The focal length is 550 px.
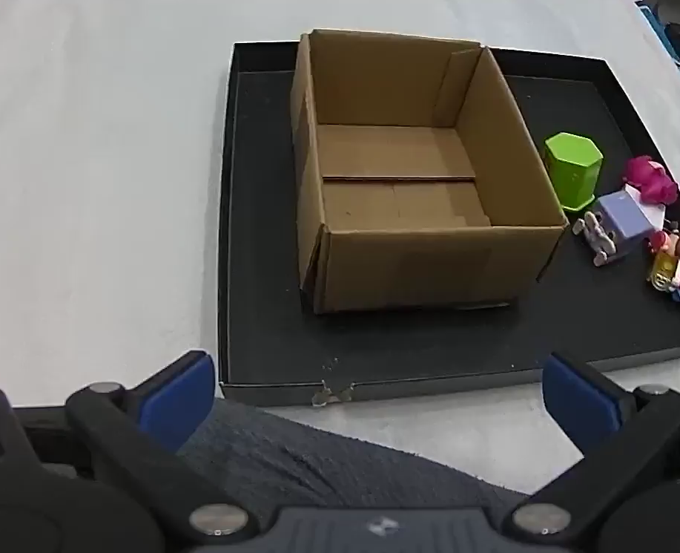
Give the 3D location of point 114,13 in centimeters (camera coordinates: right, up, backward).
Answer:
(-28.3, 31.2, -58.3)

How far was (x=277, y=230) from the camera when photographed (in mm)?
432

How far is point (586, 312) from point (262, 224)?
0.888 ft

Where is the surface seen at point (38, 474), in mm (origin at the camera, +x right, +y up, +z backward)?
(-43, -29, -67)

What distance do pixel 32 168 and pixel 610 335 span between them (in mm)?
528

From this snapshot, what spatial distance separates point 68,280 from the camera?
0.395m

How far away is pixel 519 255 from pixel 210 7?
0.485 meters

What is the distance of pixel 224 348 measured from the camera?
14.23 inches

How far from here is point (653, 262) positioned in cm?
43.3

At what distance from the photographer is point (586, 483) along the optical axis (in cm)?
6.7

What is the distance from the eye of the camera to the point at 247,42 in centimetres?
51.4

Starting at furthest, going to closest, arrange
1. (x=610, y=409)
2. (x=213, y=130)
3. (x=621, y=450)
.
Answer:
(x=213, y=130) > (x=610, y=409) > (x=621, y=450)

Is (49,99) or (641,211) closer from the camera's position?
(641,211)

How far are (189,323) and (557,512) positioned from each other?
1.148 feet

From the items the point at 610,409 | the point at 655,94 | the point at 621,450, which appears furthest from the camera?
the point at 655,94

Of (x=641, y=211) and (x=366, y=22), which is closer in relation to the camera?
(x=641, y=211)

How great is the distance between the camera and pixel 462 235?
1.030ft

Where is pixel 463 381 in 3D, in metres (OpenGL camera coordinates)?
(0.083, -0.072, -0.364)

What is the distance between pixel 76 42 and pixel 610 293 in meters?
0.623

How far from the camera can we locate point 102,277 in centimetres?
39.8

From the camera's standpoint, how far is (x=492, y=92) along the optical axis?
409 millimetres

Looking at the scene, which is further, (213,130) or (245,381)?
(213,130)

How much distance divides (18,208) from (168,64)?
0.732 feet
